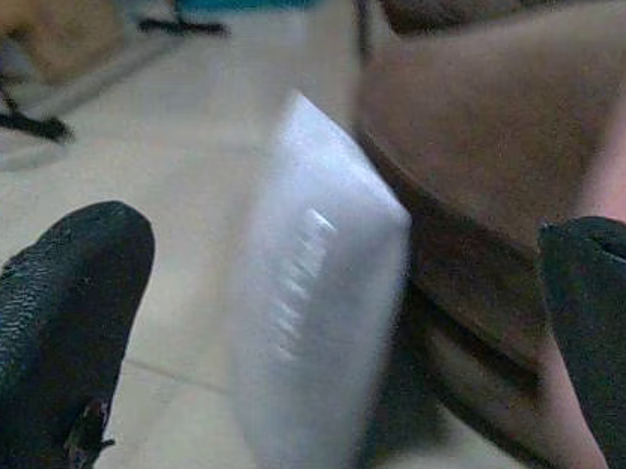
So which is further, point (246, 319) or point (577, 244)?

Point (246, 319).

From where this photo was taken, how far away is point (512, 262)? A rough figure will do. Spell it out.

Forty-nine centimetres.

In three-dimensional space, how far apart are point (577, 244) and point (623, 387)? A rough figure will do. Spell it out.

Two centimetres.

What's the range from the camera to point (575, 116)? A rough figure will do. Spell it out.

Fifty centimetres.

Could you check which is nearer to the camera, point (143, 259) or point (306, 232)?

Point (143, 259).

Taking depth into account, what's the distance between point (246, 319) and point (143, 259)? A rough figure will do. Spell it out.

Fifty-four centimetres.

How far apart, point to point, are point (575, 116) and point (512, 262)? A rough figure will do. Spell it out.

Thirteen centimetres.

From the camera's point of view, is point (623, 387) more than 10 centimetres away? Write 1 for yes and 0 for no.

0

